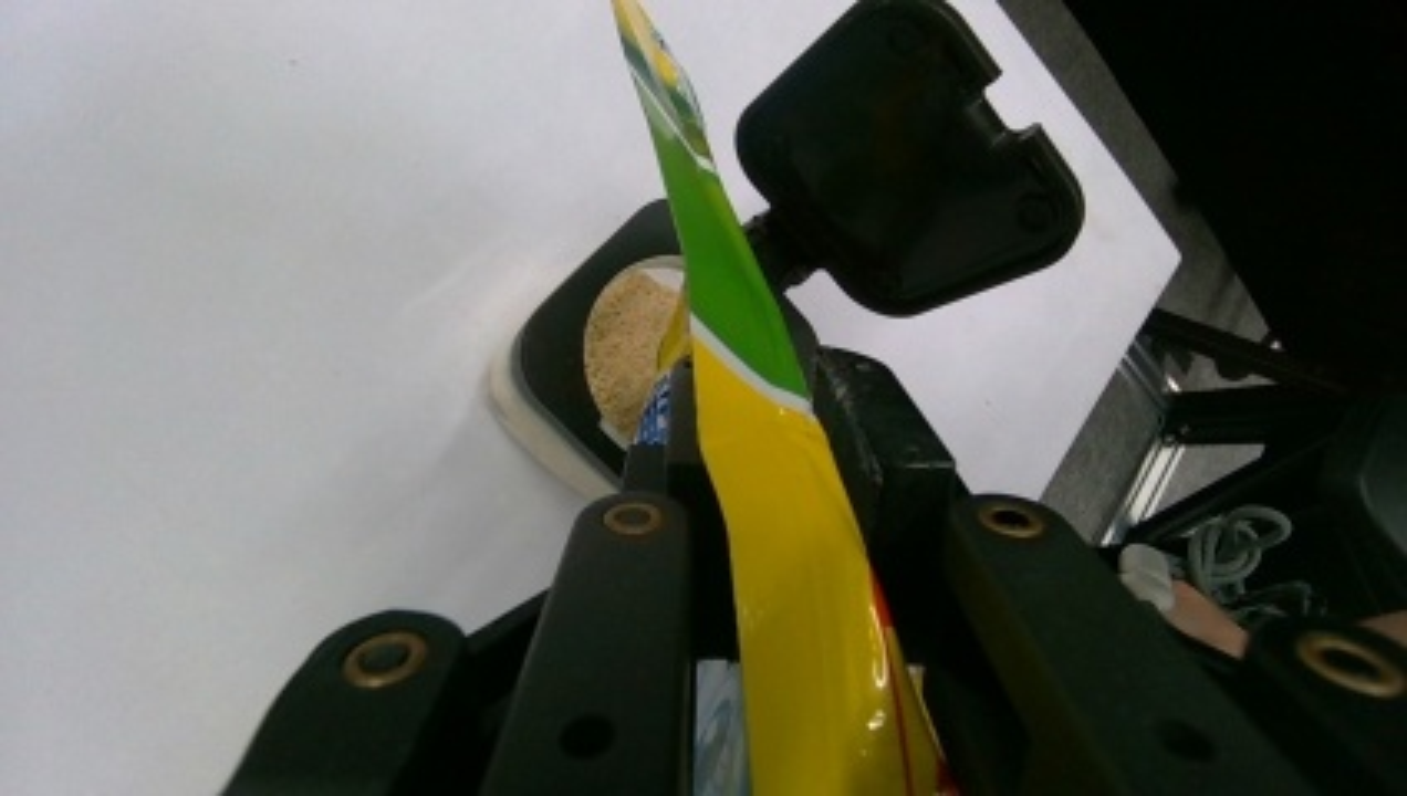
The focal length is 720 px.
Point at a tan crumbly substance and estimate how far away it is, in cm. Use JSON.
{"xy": [632, 310], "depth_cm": 19.5}
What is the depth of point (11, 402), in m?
0.20
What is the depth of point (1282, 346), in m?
1.34
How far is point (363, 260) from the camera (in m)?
0.24
